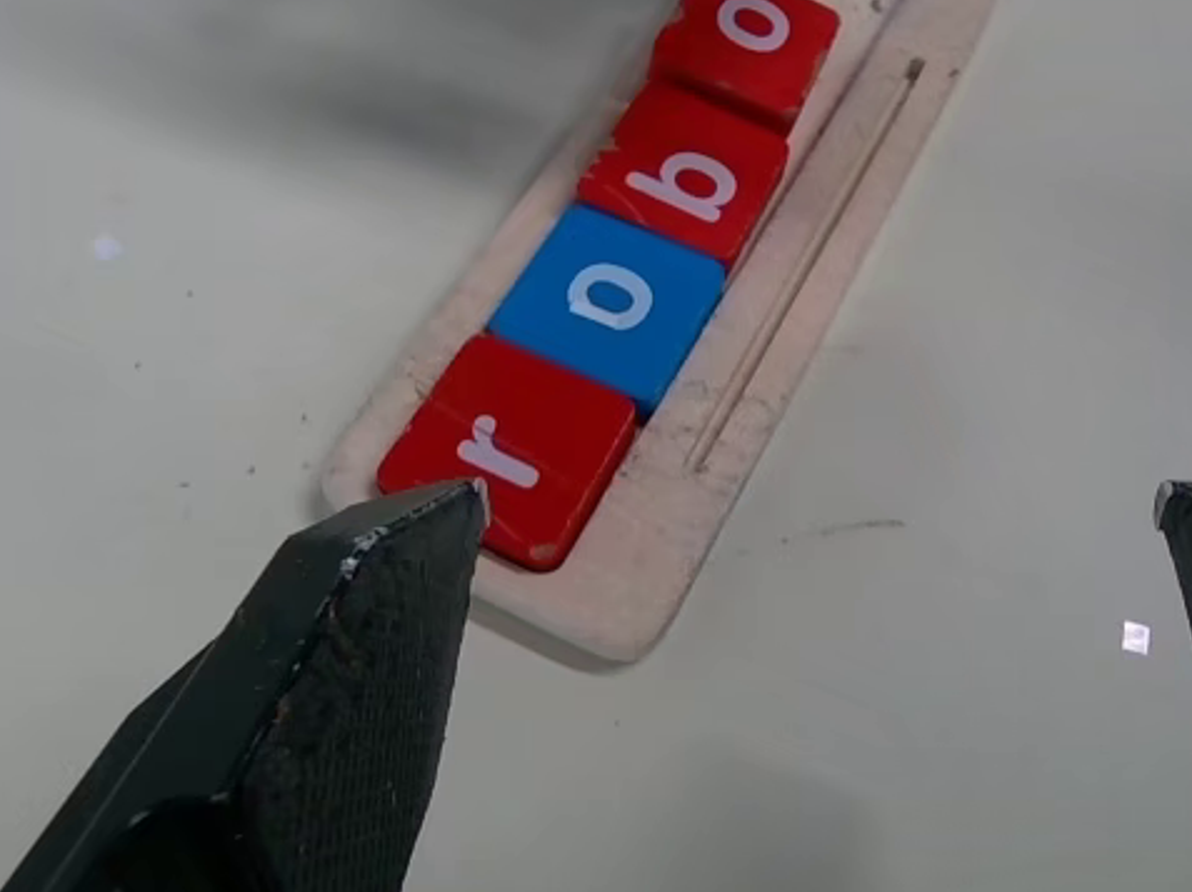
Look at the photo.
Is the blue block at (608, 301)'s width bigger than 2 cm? yes
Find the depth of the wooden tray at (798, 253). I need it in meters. 0.180 m
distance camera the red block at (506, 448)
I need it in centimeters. 15.3 cm
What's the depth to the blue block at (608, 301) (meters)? 0.166 m
